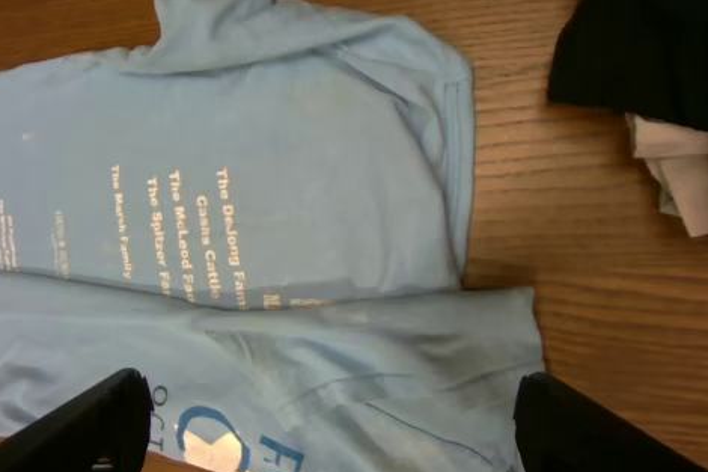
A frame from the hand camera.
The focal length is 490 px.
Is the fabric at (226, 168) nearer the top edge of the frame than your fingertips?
Yes.
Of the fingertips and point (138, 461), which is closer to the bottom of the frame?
Point (138, 461).
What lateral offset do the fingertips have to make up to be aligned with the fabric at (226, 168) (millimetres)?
76 mm left.
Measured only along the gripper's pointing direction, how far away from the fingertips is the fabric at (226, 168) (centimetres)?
Approximately 25.8 cm.
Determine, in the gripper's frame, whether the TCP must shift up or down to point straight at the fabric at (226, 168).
Down.
